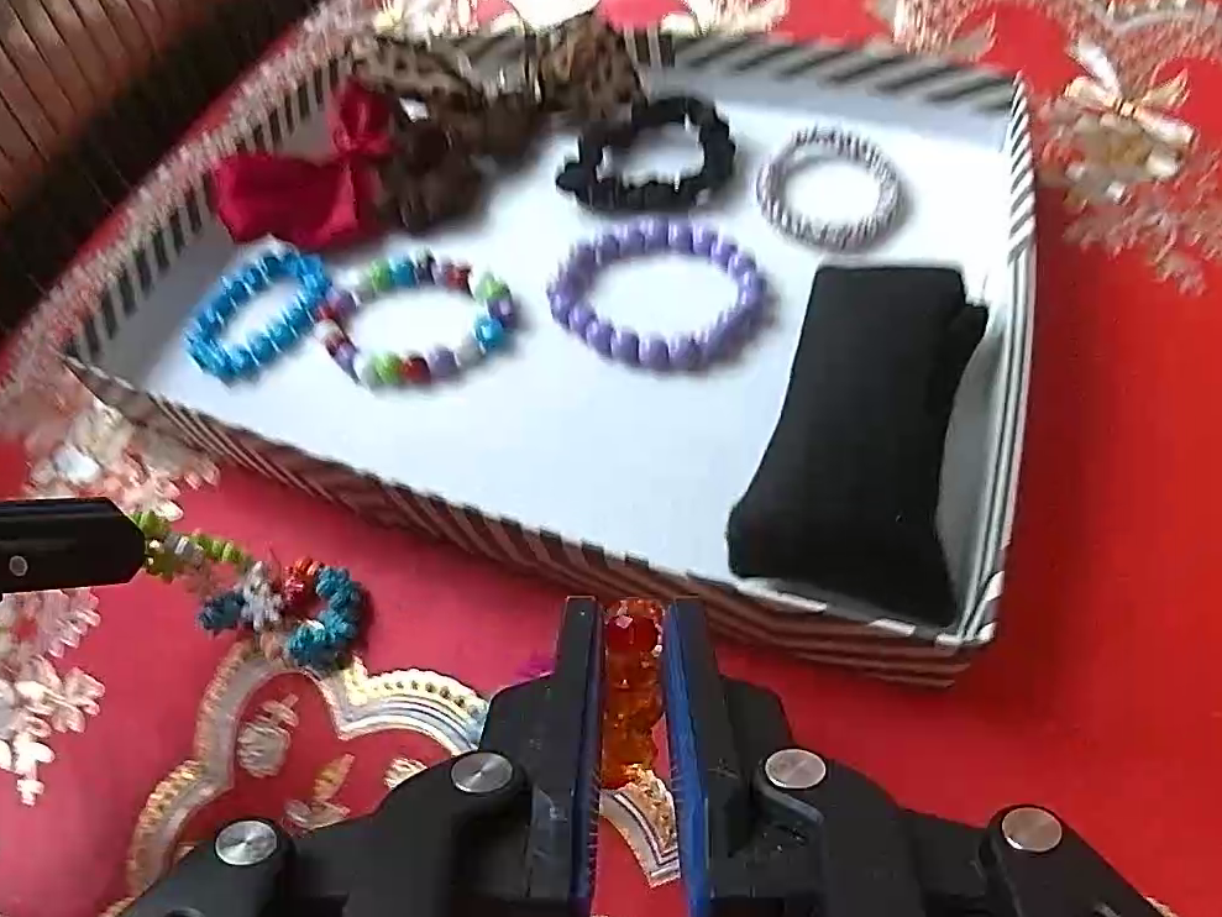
Is the black scrunchie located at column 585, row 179 narrow enough for a 3.1 cm grip?
A: Yes
B: No
Answer: B
Using the wrist camera's axes, express the position of the black scrunchie located at column 585, row 179 relative to the striped tray located at column 592, row 476 as left/right, up/down and forward/back distances.
A: left by 0.5 cm, then up by 10.7 cm, then forward by 6.1 cm
B: left by 0.5 cm, then down by 10.7 cm, then forward by 6.1 cm
Answer: A
